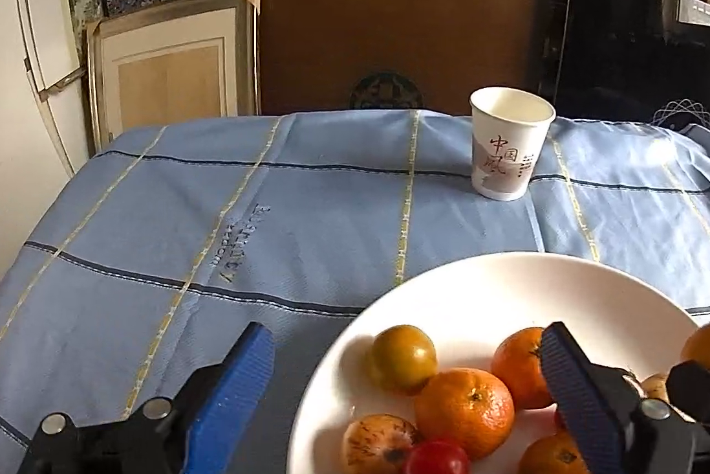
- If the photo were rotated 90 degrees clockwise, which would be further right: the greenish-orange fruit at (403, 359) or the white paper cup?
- the white paper cup
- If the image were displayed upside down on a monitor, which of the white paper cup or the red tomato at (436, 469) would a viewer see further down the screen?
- the white paper cup
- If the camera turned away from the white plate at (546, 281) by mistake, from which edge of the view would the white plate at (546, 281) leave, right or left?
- right
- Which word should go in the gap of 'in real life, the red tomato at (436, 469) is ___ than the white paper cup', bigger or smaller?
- smaller
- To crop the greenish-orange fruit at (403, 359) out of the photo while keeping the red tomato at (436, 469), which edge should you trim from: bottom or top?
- top
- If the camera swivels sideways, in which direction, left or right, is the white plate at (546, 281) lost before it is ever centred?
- left
